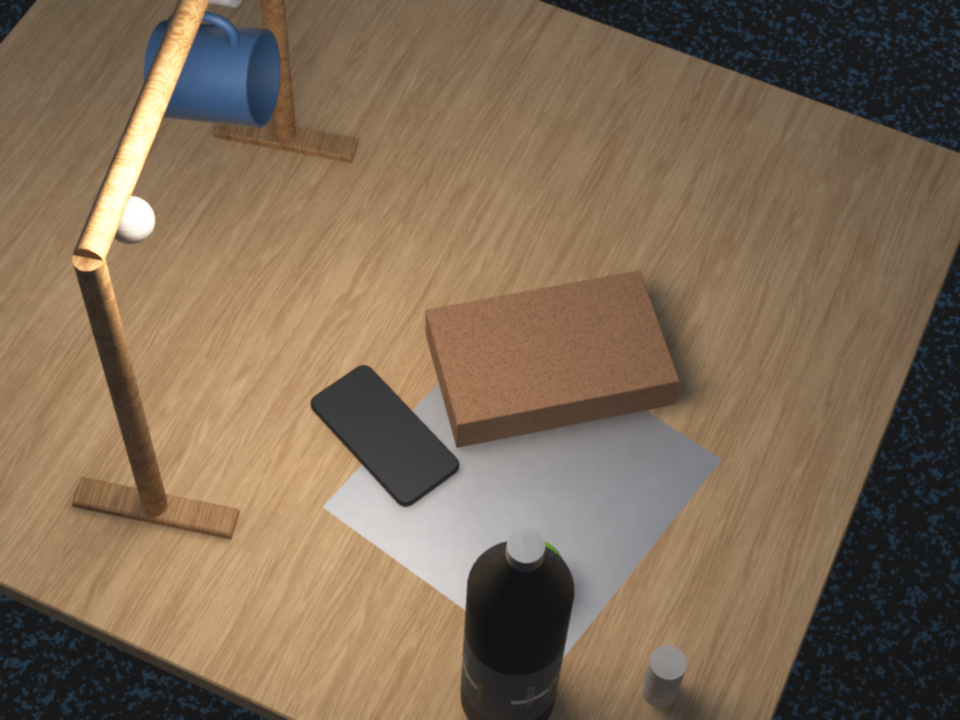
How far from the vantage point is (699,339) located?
71.99 inches

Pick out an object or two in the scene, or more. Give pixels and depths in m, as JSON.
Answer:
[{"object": "ball", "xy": [135, 222], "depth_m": 1.412}, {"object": "phone", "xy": [385, 435], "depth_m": 1.744}]

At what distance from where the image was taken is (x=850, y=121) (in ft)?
6.547

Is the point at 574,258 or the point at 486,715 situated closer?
the point at 486,715

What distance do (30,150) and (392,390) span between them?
0.514m

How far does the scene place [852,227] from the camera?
6.280 ft

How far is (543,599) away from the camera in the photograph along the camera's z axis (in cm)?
137.7

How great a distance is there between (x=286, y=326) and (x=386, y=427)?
0.544 feet

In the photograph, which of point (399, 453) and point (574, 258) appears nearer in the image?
point (399, 453)

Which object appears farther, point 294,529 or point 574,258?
point 574,258

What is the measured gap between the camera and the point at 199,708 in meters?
2.306

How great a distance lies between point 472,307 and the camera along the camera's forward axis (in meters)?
1.783

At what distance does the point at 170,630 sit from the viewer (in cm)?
163.4

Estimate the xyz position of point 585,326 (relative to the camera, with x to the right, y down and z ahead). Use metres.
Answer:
(0.108, -0.034, 1.775)

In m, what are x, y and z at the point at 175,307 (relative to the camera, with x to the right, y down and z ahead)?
(-0.320, -0.055, 1.829)

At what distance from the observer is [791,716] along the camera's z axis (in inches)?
91.60

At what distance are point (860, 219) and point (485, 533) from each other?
572 millimetres

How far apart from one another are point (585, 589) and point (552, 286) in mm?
325
